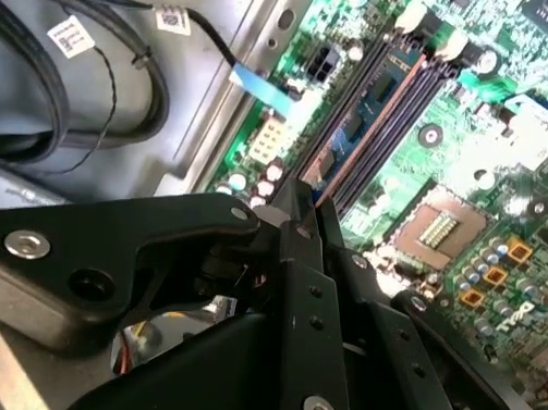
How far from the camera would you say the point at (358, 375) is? approximately 8.3 cm
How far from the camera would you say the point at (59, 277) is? approximately 6.7 cm
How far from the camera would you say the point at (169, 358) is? approximately 6.9 cm
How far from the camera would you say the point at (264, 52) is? approximately 20.1 cm
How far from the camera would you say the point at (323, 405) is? approximately 6.3 cm
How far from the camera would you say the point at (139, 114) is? approximately 22.0 cm
